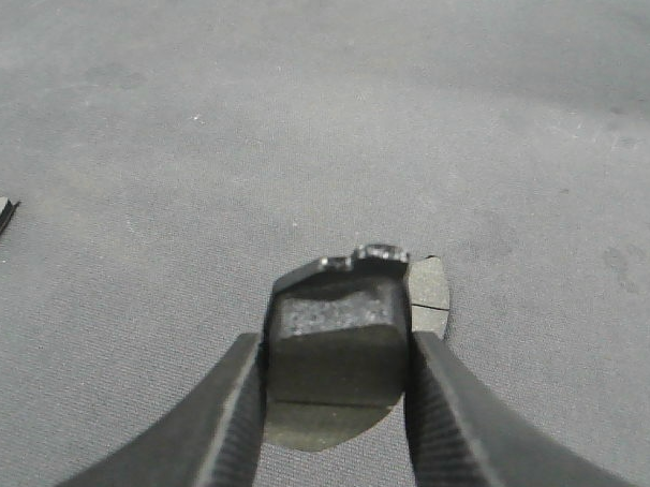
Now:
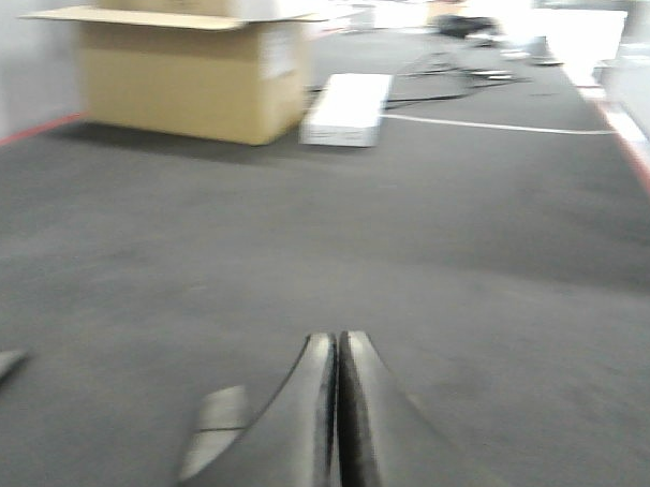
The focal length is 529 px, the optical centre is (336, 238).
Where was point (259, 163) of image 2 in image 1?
out of view
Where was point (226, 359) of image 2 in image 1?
[233, 210]
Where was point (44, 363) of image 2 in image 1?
[35, 209]
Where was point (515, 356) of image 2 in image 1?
[550, 210]
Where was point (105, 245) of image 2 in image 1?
[84, 56]
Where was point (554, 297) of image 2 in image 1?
[602, 135]
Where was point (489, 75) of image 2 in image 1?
out of view
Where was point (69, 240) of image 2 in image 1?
[41, 49]
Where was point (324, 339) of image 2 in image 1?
moved
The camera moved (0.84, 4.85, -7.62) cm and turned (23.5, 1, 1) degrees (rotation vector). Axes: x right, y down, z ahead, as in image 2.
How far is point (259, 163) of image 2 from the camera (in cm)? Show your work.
Same point in image 1: out of view, so can't triangulate
Depth: about 103.1 cm
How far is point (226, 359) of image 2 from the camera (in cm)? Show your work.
Same point in image 1: (233, 210)
Lens distortion: small
Without the rotation = (233, 210) rotated by (-23.5, -1, -1) degrees = (218, 438)
Disparity in y = 438 - 359 = 79 px
Pixels from centre = 438 - 238 = 200 px
Depth = (focal length * move down - pixels from centre * move ahead) / disparity = (529 * 4.85 - 200 * (-7.62)) / 79 = (2565.65 - (-1524)) / 79 = 4089.65 / 79 = 51.8 cm
